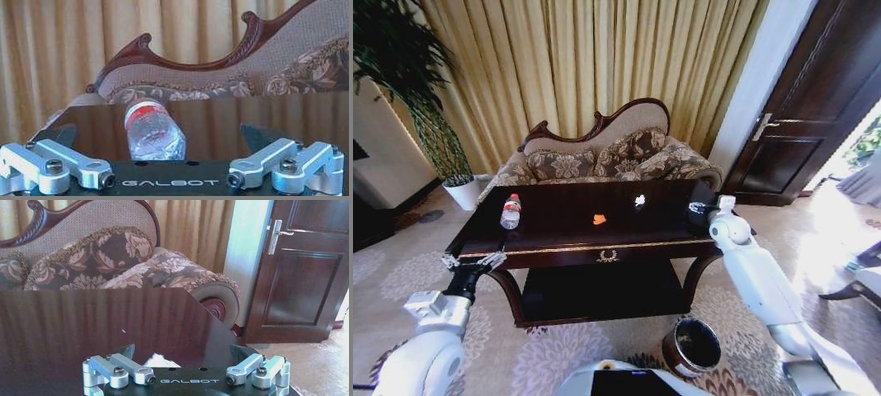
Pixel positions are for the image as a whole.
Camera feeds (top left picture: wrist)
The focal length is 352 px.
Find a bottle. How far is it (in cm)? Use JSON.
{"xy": [154, 130], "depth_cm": 40.2}
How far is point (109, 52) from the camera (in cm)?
247.0
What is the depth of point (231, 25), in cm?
236.5
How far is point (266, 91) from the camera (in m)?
1.626
